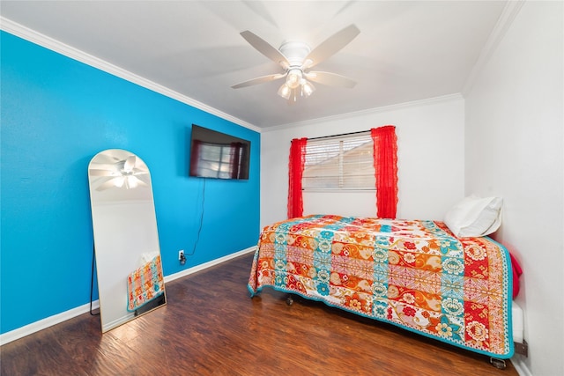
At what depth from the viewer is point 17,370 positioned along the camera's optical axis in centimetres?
135

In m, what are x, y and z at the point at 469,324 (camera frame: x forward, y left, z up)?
(1.47, -1.30, -0.95)

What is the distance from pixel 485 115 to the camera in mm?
2059

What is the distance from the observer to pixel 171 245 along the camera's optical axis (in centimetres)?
273

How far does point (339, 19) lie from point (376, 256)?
1.88m

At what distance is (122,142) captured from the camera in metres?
2.31

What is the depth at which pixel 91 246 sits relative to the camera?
2.04m

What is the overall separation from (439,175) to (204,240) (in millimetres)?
3505

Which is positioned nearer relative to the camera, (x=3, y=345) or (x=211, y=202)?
(x=3, y=345)

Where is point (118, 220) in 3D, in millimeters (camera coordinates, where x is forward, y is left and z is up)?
(2102, 1626, -324)

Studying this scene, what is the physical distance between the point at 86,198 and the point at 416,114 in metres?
4.14

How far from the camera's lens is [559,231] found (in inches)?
40.7

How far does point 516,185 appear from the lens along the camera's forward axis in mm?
1432

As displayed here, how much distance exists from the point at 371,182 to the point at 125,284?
337 centimetres

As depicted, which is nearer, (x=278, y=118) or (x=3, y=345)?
(x=3, y=345)

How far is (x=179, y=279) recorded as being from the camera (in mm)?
2744

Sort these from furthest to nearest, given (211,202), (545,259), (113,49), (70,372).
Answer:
(211,202) → (113,49) → (70,372) → (545,259)

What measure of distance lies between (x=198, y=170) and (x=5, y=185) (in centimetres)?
166

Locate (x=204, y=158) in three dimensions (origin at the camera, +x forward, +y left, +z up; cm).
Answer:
(302, 110, 42)

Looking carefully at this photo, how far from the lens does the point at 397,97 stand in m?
2.90

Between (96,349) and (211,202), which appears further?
(211,202)

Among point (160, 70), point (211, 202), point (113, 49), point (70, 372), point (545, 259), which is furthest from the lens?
point (211, 202)

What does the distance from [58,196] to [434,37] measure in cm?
351
